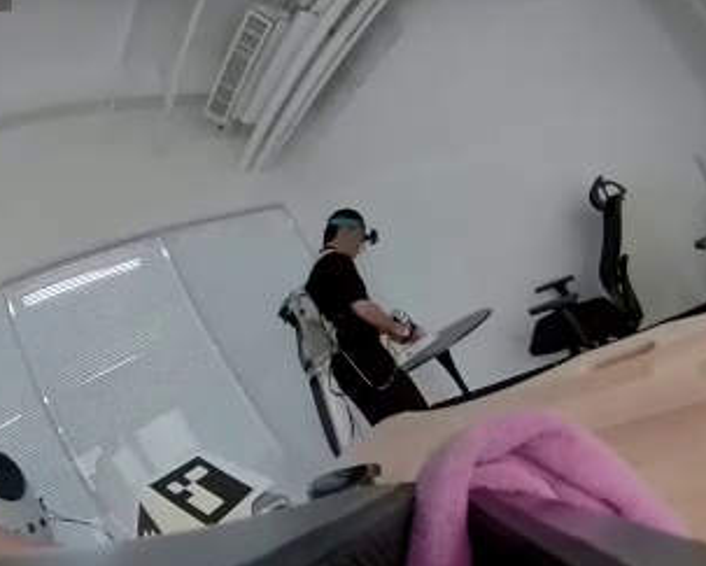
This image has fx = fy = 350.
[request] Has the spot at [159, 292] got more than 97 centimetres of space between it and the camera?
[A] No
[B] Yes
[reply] B
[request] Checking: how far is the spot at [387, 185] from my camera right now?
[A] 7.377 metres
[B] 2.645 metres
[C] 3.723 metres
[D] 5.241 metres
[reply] B
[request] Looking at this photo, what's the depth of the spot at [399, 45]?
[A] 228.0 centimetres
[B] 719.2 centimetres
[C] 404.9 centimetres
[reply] A
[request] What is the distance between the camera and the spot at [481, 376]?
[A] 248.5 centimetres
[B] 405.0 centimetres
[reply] A
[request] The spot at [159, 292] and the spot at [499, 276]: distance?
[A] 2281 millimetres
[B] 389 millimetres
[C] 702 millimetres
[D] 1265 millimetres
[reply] A
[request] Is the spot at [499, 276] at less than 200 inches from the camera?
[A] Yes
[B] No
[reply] A
